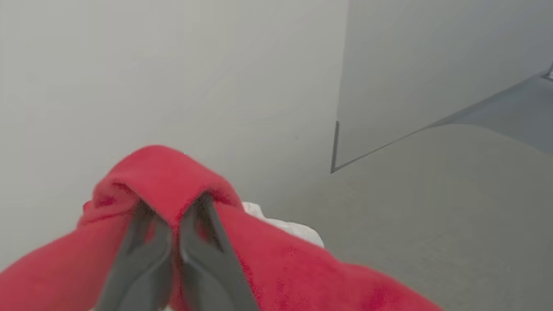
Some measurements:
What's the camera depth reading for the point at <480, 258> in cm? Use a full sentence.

The distance between the lens and the point at <480, 258> is 54 centimeters.

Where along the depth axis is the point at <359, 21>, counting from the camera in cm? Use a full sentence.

The distance between the lens and the point at <359, 21> is 74 centimeters.

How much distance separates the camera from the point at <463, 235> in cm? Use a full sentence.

The distance between the lens and the point at <463, 235> is 56 centimeters.

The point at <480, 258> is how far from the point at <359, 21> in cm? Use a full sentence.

The distance separating the point at <359, 21> and the point at <480, 258> is roughly 42 centimeters.

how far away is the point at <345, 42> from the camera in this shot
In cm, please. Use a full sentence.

Measured from the camera, the point at <345, 42> is 75 centimeters away.

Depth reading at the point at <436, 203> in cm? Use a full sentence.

The point at <436, 203> sits 60 centimeters from the camera.

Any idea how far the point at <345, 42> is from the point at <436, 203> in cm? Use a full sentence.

The segment joining the point at <345, 42> and the point at <436, 203> has a length of 31 centimeters.

